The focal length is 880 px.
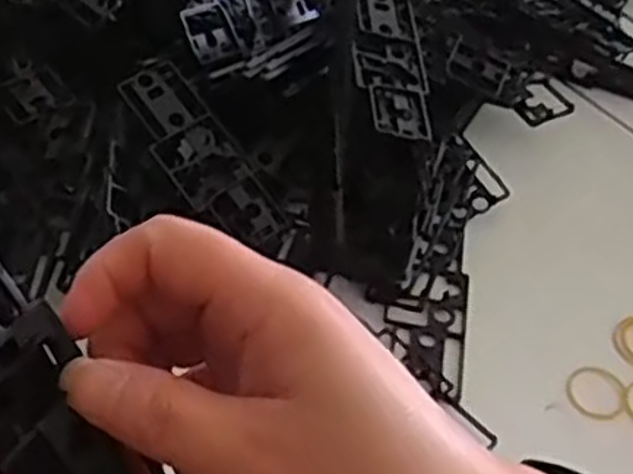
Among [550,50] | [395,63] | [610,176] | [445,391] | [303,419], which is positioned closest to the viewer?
[303,419]

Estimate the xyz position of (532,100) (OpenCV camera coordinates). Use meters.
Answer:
(0.141, -0.090, 0.593)

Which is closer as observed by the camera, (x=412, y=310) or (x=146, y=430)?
(x=146, y=430)

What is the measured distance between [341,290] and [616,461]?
0.530 feet

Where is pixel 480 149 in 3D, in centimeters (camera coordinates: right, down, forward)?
(10.5, -5.6, 58.0)

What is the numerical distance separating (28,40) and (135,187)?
0.14 meters

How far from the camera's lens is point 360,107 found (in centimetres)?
50.2

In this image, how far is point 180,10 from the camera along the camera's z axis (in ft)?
1.74

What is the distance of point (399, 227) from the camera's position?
48.4cm

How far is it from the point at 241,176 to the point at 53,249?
0.11 meters

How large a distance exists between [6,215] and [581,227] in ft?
1.15

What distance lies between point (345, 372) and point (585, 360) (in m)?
0.36

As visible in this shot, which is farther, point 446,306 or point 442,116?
point 442,116

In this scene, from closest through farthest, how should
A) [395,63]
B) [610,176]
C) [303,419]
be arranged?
[303,419] → [395,63] → [610,176]

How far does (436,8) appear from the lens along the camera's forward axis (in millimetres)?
674

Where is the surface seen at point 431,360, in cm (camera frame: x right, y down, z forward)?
(5.9, 6.4, 46.9)

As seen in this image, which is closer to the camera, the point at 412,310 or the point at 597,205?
the point at 412,310

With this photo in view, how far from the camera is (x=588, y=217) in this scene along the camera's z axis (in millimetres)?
574

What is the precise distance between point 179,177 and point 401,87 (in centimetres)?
14.1

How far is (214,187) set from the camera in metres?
0.49

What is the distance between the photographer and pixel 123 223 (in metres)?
0.45

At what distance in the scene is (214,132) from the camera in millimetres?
503

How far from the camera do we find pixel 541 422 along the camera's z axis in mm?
459
